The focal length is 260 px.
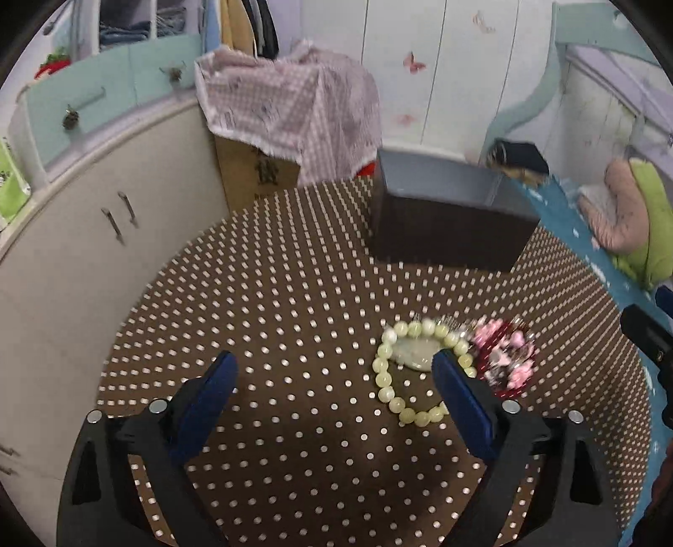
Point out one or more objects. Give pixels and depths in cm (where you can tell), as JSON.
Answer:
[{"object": "cream cabinet", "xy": [84, 253]}, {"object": "dark grey open box", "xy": [446, 227], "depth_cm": 18.7}, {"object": "brown dotted tablecloth", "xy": [274, 303], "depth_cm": 19.1}, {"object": "pale green bead bracelet", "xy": [389, 379]}]

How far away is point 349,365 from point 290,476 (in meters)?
0.08

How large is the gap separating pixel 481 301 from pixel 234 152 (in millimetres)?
970

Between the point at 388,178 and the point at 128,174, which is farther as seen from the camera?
the point at 128,174

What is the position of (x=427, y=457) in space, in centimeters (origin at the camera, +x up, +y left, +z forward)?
(-10.2, -5.2, 12.0)

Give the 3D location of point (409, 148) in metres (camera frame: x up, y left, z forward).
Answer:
(0.737, -0.392, 1.261)

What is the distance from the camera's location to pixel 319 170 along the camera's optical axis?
0.74 meters

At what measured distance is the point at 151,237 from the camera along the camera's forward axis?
0.66m

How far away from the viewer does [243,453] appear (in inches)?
4.66

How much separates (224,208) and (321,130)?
0.60 meters

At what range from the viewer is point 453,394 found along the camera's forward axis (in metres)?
0.09

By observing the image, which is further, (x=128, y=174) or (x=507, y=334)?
(x=128, y=174)

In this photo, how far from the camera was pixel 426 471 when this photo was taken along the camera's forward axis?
114mm

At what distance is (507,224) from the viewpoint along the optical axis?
176mm

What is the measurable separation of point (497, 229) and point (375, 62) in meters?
1.41

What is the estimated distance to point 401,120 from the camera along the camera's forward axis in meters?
1.25

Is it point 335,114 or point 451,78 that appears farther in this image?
point 451,78

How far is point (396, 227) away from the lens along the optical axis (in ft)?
0.63
